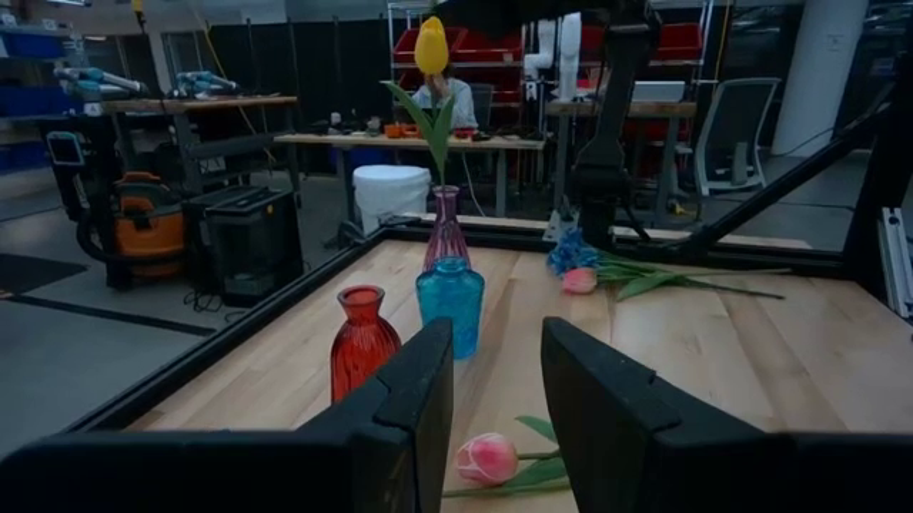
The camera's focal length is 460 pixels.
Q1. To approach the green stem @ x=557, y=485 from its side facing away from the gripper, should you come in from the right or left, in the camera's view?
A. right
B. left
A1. A

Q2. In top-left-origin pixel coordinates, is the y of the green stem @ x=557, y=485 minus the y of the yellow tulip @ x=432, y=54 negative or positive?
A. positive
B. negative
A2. A

